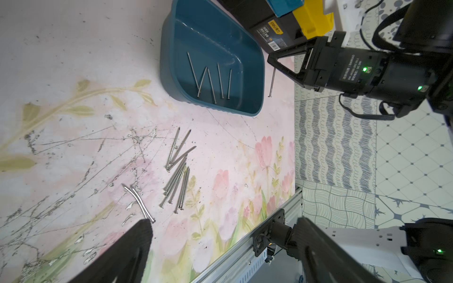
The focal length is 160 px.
1. How much does the wrist need to advance for the fingertips to be even with the thin nail at pixel (208,70)? (Unit: m)
0.308
2. Can you confirm the jaws are lined up with the thin nail at pixel (208,70) to within 0.03 m?
no
